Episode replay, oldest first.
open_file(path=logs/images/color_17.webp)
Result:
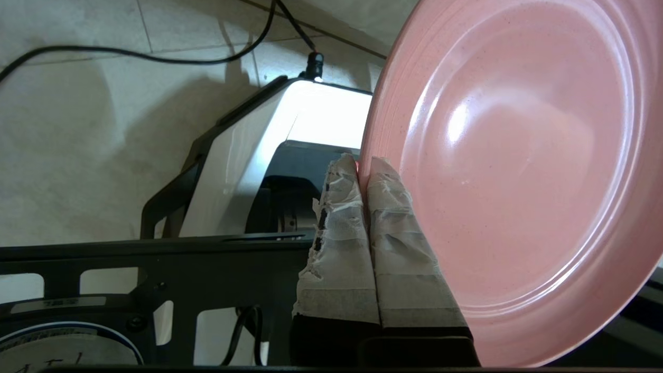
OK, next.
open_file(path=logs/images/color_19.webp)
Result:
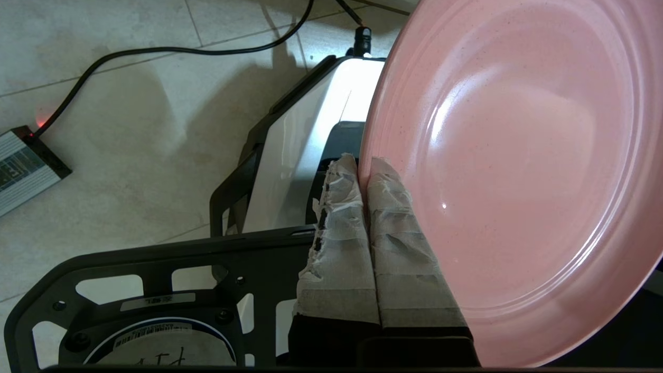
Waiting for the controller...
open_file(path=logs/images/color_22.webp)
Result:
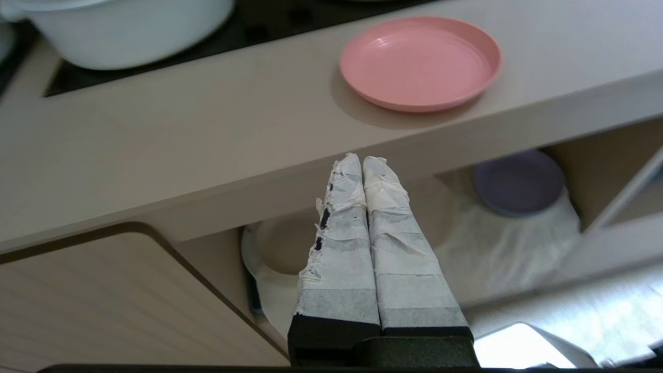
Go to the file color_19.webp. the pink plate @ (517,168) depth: 17.7 cm.
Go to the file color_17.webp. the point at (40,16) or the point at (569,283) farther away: The point at (40,16).
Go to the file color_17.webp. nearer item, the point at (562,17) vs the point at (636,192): The point at (562,17).
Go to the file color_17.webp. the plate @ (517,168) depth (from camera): 17.6 cm.
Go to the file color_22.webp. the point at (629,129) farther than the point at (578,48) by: 16.5 cm.
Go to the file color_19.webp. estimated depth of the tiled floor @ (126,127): 61.0 cm.
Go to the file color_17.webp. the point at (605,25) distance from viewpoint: 15.7 cm.
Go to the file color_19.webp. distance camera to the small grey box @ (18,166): 53.2 cm.
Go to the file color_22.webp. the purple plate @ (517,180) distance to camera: 80.4 cm.
